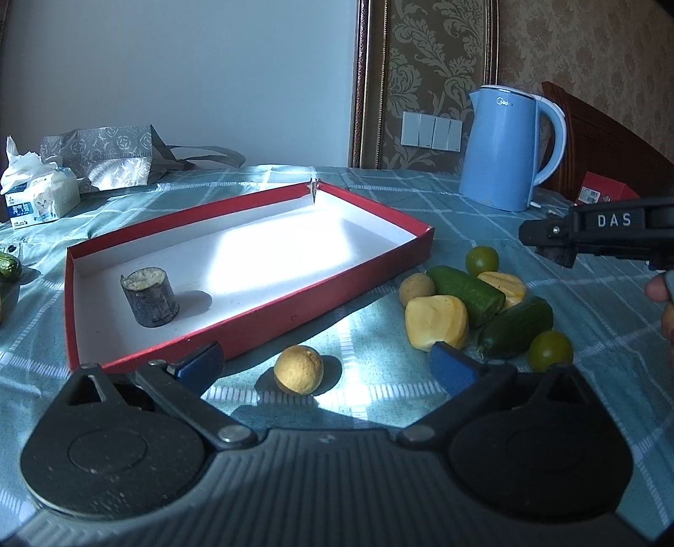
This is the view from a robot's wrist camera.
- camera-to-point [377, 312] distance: 23.3 cm
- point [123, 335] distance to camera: 18.1 cm
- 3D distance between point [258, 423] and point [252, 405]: 1.2 cm
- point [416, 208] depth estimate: 45.4 cm
